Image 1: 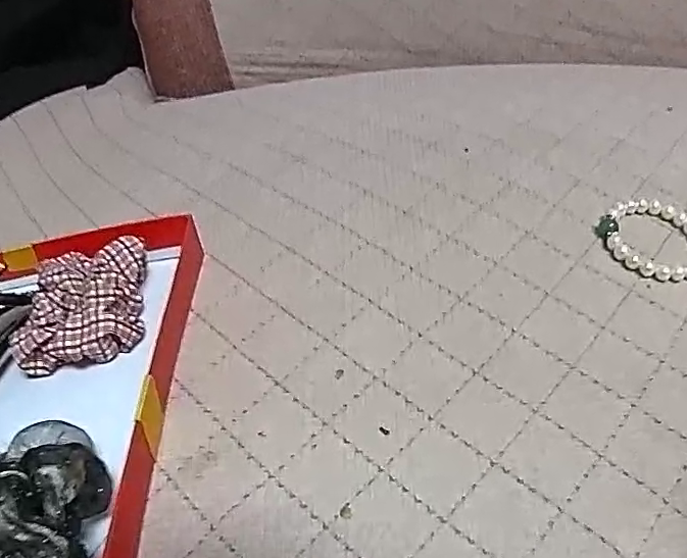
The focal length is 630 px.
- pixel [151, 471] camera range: 25.5cm
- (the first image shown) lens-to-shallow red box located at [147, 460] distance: 25.3cm
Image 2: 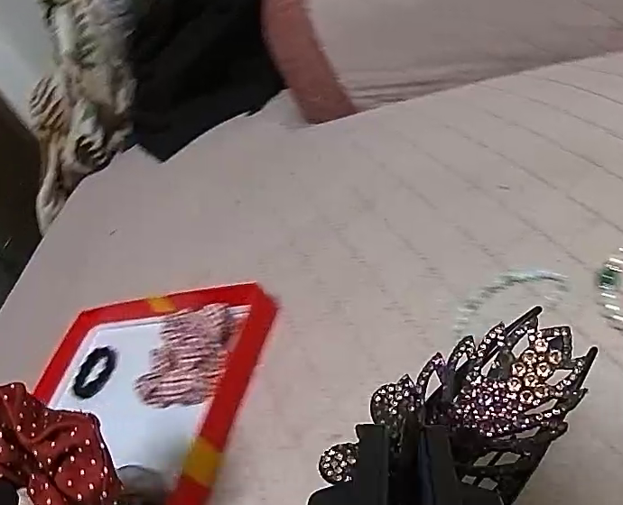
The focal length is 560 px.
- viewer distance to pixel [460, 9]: 50.4cm
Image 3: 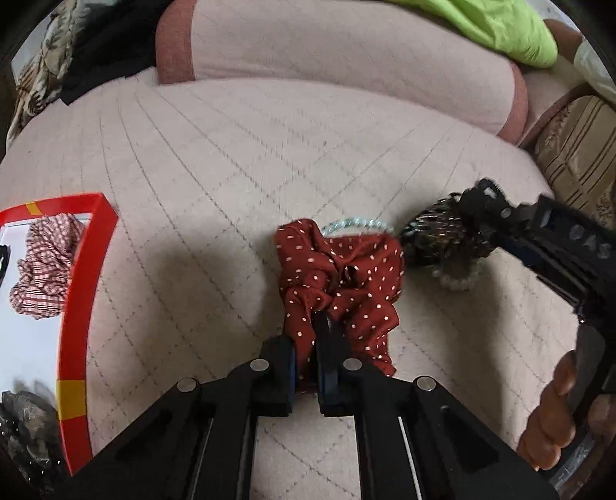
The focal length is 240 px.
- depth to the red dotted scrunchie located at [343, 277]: 12.2cm
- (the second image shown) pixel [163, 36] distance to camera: 76.4cm
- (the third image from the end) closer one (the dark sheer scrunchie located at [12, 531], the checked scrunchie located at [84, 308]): The dark sheer scrunchie
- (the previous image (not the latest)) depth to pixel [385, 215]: 43.4cm
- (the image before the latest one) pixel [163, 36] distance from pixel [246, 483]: 66.6cm
